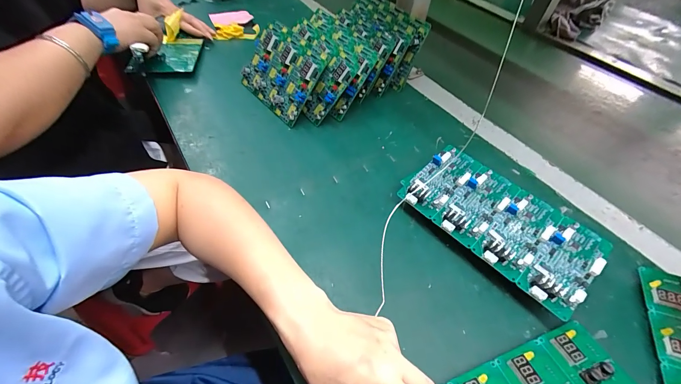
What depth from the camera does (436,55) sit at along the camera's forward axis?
58.6 centimetres

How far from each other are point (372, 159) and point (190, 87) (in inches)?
12.98

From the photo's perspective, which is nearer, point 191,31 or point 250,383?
point 250,383

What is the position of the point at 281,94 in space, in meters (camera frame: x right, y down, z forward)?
(-0.089, -0.147, 0.462)

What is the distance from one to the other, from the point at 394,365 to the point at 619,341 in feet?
0.82

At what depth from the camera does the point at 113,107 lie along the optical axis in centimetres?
58.8

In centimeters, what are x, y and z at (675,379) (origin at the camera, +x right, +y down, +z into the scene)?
(29.1, 16.2, 26.6)

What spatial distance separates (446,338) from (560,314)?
0.348 ft

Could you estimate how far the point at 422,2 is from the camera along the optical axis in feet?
1.65

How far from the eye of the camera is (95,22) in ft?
1.30

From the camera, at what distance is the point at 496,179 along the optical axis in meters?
0.36

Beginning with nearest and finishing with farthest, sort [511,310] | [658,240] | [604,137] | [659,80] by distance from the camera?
1. [511,310]
2. [658,240]
3. [604,137]
4. [659,80]

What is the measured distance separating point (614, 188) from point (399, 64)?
1.190ft

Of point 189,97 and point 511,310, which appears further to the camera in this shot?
point 189,97

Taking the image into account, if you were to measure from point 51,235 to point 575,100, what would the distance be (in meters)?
0.73

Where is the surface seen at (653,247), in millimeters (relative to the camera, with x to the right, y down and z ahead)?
(369, 65, 361)

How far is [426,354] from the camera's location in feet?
0.91

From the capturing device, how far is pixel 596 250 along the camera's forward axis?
1.018 ft

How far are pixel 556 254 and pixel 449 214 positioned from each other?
11.1 cm

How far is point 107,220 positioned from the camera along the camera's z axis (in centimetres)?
22.2

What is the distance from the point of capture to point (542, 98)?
536mm

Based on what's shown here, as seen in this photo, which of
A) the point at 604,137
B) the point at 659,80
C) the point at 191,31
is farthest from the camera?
the point at 659,80

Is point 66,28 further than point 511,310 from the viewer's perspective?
Yes
